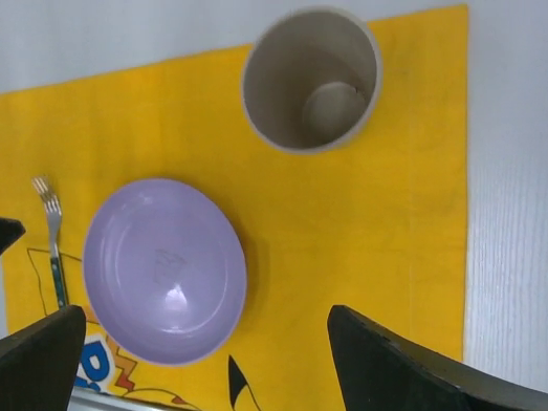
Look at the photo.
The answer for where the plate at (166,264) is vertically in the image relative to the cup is down.
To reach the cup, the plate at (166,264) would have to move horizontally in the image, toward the right.
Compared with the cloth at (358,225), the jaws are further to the left in the image.
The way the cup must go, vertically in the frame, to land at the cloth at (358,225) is down.
